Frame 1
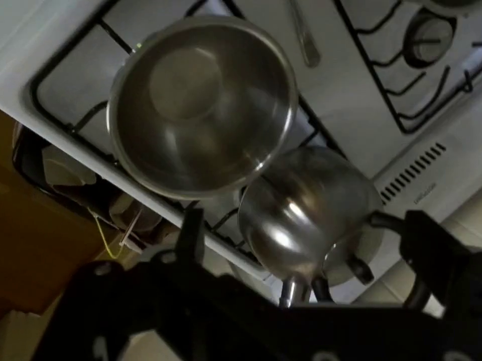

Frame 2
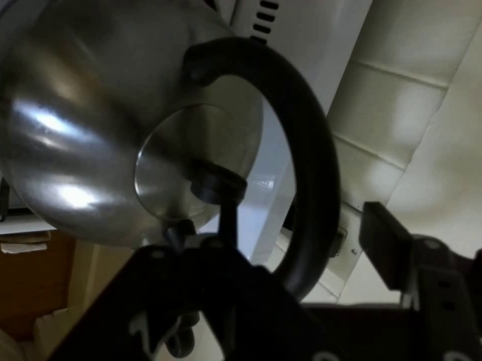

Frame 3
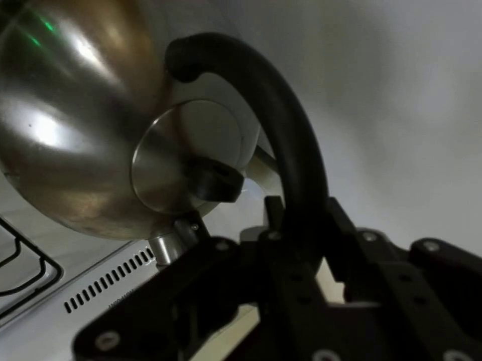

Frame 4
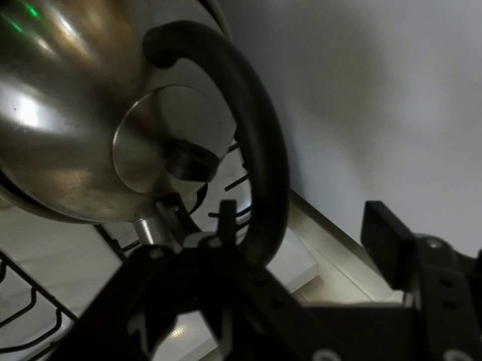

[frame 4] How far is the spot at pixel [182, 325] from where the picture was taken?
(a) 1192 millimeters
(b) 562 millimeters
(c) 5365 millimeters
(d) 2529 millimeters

b

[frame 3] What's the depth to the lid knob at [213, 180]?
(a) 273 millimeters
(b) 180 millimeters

b

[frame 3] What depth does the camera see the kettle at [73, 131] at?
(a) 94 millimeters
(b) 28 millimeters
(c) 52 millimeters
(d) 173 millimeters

d

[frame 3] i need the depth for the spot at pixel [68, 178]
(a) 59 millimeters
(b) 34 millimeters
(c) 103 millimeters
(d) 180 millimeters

d

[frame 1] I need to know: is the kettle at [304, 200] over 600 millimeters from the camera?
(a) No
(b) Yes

a

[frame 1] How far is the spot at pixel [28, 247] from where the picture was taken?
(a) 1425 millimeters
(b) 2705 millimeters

a

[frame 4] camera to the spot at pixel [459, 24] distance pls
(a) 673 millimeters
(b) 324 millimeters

b

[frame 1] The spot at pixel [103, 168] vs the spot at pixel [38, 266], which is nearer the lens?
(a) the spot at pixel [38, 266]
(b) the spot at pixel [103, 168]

b

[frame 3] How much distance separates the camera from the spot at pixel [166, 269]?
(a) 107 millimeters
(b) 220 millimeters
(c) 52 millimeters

a

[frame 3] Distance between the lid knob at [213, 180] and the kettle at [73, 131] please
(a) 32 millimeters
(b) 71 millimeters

b

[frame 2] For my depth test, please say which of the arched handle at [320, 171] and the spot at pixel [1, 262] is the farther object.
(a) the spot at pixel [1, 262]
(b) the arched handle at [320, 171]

a

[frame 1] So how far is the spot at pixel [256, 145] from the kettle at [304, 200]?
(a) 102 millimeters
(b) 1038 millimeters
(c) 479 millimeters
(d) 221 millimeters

a

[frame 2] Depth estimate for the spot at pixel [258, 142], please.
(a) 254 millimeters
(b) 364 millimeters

a

